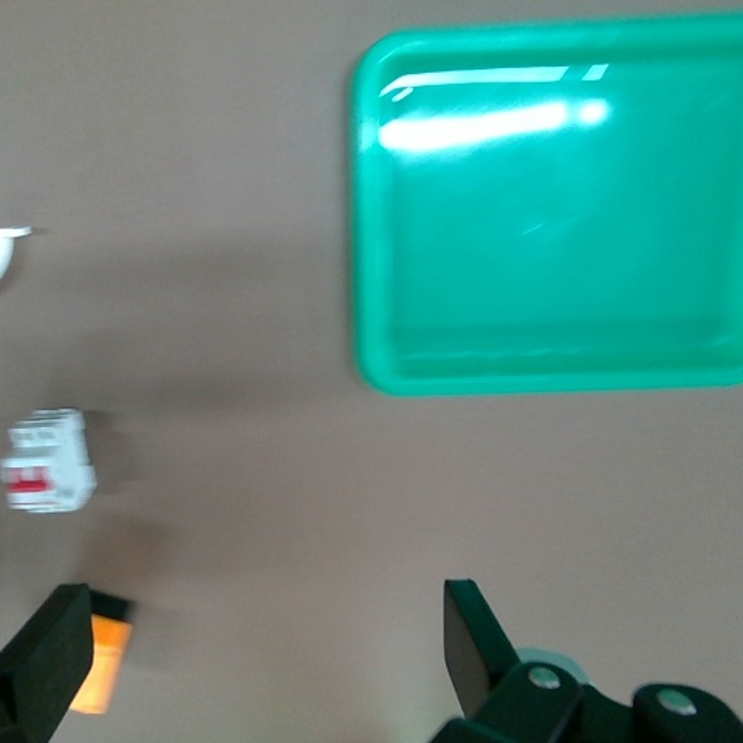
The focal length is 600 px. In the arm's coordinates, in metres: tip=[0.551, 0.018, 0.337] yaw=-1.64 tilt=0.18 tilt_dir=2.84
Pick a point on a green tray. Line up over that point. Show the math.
Green tray: at (576, 189)
Where the gripper would land: (306, 328)
Offset right in the image: about 0.206 m
Offset up in the image: about 0.108 m
Image right, in the arm's axes = (cos(yaw), sin(yaw)) = (cos(-1.64), sin(-1.64)) = (-0.069, -0.998)
Image up, in the arm's axes = (-sin(yaw), cos(yaw)) = (0.998, -0.069)
Move = offset right * image right + offset up * image up = 0.206 * (-0.069, -0.998) + 0.108 * (0.998, -0.069) = (0.094, -0.213) m
Target = tip + move = (0.551, 0.018) + (0.094, -0.213) = (0.645, -0.195) m
Distance to move = sqrt(0.094^2 + (-0.213)^2) = 0.233 m
Lined up already (within 0.02 m)? 0.233 >= 0.02, so no
